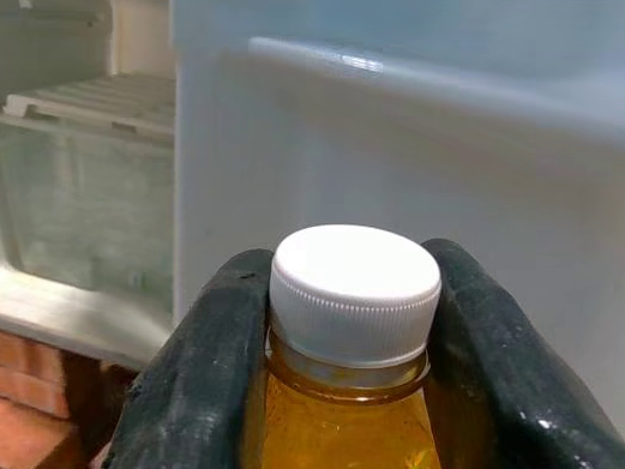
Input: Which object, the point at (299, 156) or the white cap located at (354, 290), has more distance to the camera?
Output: The point at (299, 156)
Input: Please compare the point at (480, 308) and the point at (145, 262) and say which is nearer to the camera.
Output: The point at (480, 308)
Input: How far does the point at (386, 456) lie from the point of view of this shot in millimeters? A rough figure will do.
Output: 81 mm
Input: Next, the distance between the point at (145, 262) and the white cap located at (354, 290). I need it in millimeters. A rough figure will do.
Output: 593 mm
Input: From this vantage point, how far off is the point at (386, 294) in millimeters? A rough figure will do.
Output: 70 mm
